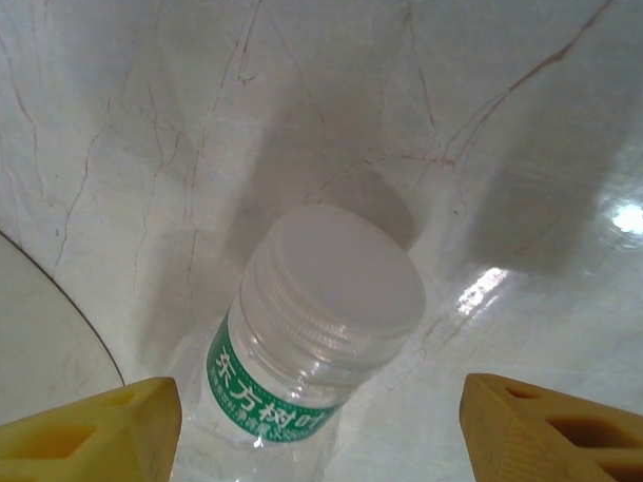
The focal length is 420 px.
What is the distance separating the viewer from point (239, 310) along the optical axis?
97 millimetres

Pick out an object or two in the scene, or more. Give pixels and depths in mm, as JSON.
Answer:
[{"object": "bottle", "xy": [315, 335], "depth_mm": 84}]

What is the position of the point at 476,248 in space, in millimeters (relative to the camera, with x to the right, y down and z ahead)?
(38, 2, 101)

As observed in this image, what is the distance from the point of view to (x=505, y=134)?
85 millimetres

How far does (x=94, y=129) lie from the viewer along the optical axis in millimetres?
124

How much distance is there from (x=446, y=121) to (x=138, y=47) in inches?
3.06

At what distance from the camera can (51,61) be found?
0.378 ft

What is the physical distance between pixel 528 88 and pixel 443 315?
63mm

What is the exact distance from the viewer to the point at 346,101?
0.303 feet

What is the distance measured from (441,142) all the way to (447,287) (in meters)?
0.040

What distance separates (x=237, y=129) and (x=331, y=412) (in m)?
0.076

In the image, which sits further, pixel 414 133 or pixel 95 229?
pixel 95 229

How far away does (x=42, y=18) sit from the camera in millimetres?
108

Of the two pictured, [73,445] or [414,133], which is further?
[414,133]

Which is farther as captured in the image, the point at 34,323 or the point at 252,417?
the point at 34,323

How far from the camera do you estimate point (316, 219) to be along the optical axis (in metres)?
0.097

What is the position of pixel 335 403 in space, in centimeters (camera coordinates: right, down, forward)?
(0.3, 3.9, 9.9)

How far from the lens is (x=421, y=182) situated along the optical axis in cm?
9.7
